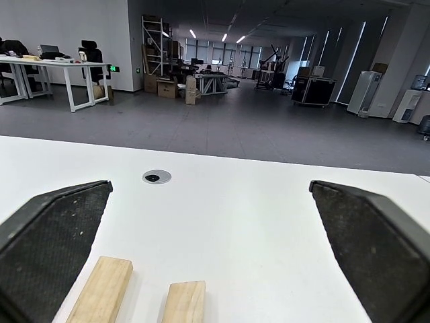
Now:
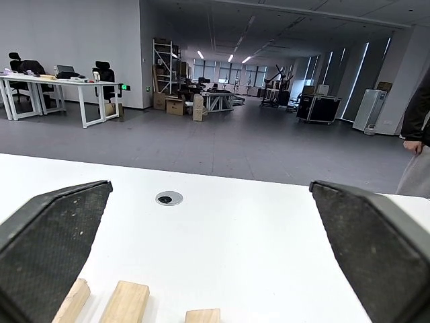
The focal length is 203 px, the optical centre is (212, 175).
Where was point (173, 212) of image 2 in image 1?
[161, 190]
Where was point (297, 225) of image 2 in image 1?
[288, 201]
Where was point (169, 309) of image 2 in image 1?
[154, 284]
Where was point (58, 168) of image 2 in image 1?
[39, 148]
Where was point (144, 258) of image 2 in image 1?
[128, 235]
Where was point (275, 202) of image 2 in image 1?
[266, 180]
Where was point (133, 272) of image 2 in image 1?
[117, 249]
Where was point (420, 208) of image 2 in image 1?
[411, 184]
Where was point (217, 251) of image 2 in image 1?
[205, 227]
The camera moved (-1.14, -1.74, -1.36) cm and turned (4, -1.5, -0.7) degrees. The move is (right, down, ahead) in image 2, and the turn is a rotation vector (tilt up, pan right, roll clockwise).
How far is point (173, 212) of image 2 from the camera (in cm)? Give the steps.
In image 1: (161, 190)
Lens distortion: small
Without the rotation = (161, 190) rotated by (-4, 1.5, 0.7) degrees = (166, 204)
Parallax in y = 204 - 212 = -8 px, too small to triangulate
Estimated depth ~ 39.1 cm
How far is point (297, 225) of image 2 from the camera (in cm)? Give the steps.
In image 1: (288, 201)
Lens distortion: small
Without the rotation = (288, 201) rotated by (-4, 1.5, 0.7) degrees = (295, 217)
Parallax in y = 217 - 225 = -8 px, too small to triangulate
Estimated depth ~ 38.6 cm
